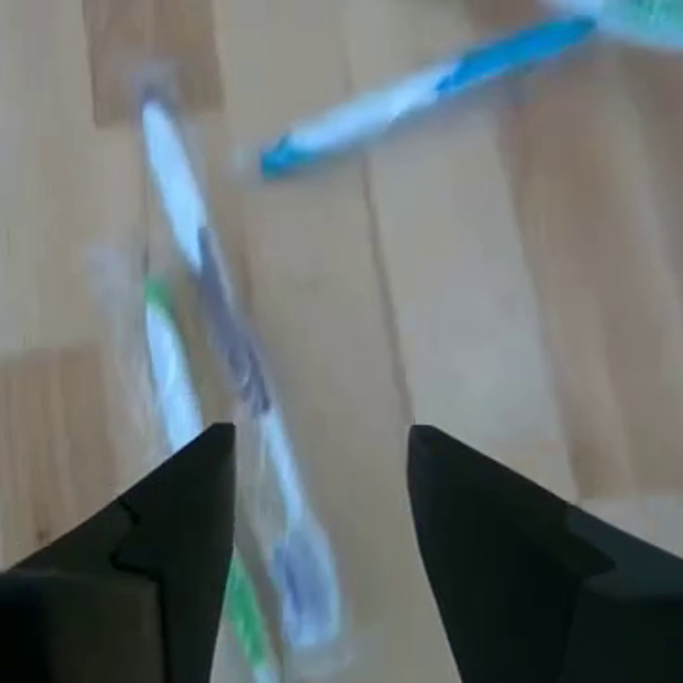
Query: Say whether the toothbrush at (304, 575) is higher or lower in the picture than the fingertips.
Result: lower
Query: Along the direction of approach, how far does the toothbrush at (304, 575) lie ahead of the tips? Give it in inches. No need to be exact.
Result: 2in
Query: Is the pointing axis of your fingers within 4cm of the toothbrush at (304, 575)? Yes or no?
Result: no
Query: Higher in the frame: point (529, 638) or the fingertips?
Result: the fingertips
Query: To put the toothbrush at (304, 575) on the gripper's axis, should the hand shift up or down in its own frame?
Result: down
